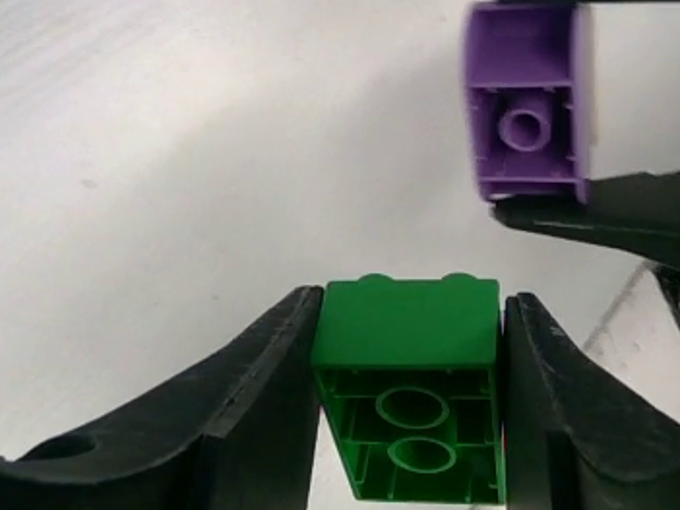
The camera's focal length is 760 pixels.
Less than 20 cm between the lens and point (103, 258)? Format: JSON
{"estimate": false}
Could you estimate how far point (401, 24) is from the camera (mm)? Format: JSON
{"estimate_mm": 370}
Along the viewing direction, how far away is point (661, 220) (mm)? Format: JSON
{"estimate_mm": 214}
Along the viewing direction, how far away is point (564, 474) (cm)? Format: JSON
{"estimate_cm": 6.8}
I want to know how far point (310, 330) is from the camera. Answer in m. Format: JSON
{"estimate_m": 0.131}
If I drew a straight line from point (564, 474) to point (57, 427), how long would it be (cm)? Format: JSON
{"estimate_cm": 26.1}
